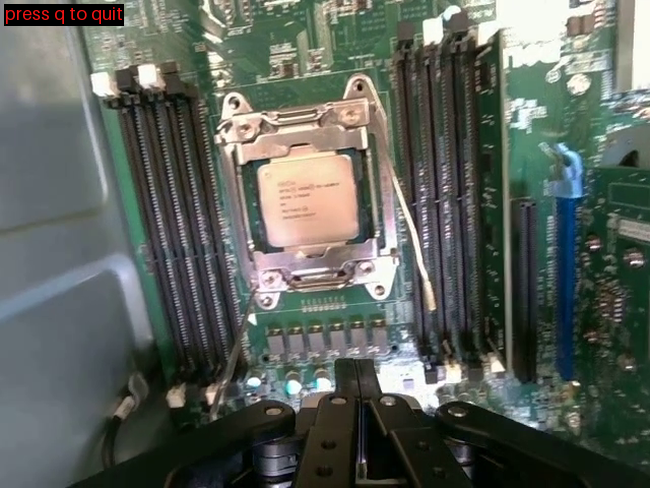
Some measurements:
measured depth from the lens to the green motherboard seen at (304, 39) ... 17.1 centimetres
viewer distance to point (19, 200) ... 13.7 centimetres
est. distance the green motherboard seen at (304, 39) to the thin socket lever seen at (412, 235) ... 9.9 centimetres
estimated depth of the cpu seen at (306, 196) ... 17.9 centimetres
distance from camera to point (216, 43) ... 17.4 centimetres
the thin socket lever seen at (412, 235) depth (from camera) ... 18.7 centimetres
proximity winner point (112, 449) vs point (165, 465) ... point (165, 465)
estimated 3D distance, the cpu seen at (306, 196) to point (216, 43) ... 7.8 centimetres
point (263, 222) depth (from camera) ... 18.3 centimetres
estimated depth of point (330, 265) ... 18.7 centimetres
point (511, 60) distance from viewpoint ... 16.9 centimetres
